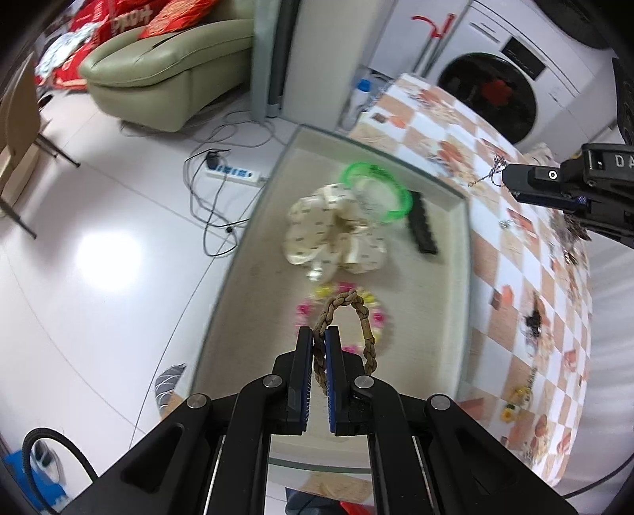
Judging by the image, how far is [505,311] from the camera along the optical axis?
0.253m

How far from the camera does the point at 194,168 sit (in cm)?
83.3

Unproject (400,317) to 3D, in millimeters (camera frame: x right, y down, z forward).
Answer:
(74, 42, 213)

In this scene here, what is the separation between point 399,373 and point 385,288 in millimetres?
79

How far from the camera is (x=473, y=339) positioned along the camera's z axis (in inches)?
9.03

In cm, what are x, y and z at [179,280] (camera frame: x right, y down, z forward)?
(-46.1, 3.1, 70.9)

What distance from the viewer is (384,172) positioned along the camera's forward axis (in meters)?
0.253

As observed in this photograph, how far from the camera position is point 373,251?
0.202 m

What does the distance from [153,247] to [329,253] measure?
798 millimetres

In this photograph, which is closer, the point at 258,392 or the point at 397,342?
the point at 258,392

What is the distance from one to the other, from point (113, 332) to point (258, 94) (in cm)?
107.7

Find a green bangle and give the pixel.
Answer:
(377, 190)

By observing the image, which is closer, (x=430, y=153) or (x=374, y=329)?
(x=374, y=329)

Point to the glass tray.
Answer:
(461, 246)

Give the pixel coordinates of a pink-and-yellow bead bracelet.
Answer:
(302, 312)

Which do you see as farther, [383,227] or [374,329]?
[383,227]

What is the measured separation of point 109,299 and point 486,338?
101.8cm

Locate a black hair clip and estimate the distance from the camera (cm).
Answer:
[422,226], 24.7 cm

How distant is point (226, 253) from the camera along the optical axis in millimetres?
770

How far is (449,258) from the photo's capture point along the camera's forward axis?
25.0cm

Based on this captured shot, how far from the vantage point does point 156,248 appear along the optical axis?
71.8 centimetres

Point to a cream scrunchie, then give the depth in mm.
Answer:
[333, 234], 195 mm

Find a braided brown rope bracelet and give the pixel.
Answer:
(358, 312)
